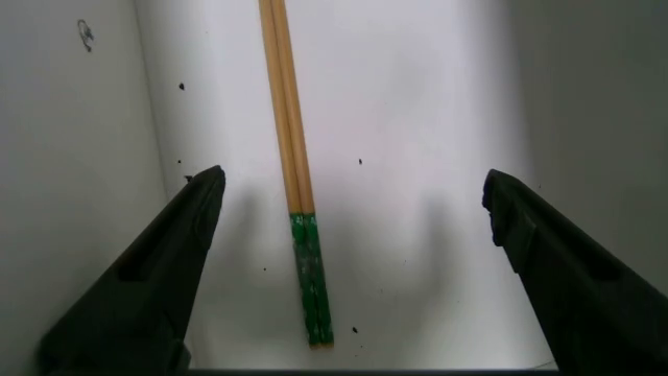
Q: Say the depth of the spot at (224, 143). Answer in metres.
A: around 0.167 metres
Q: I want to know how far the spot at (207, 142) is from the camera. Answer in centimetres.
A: around 16.6 centimetres
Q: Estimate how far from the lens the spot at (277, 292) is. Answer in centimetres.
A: around 17.5 centimetres
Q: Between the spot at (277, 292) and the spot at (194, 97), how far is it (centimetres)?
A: around 10.6 centimetres
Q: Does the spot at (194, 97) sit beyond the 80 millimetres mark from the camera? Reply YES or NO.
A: YES
